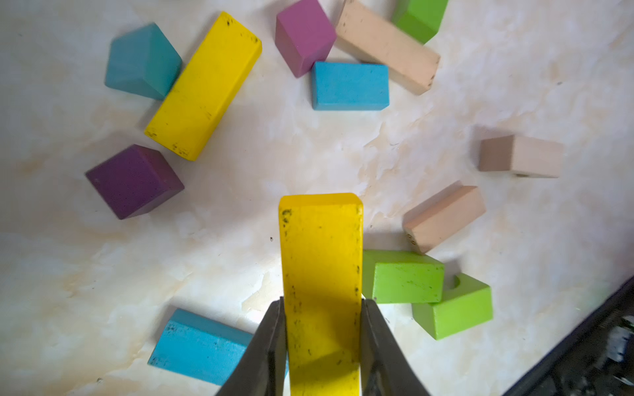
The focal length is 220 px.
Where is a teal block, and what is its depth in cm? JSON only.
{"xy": [142, 62], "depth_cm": 11.9}
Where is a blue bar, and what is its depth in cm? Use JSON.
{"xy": [198, 346], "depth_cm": 14.9}
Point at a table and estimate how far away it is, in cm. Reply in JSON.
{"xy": [102, 267], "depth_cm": 14.6}
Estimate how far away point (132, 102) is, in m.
0.146
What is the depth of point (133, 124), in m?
0.147
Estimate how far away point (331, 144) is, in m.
0.180
